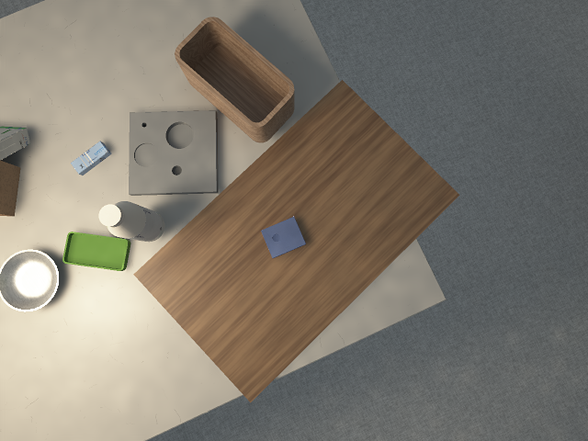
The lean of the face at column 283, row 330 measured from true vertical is 90 deg.
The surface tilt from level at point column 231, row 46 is 89 deg.
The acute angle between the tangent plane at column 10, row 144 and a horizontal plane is 90 deg.
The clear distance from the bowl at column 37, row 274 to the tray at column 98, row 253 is 1.2 cm.
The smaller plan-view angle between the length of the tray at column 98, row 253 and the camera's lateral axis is 8 deg.
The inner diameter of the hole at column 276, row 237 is 1.3 cm.
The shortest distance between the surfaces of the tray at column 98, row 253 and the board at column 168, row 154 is 7.6 cm.
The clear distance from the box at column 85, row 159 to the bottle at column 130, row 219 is 11.6 cm.
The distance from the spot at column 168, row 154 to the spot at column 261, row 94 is 19.4 cm.
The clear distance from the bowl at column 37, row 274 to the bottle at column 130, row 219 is 13.2 cm.
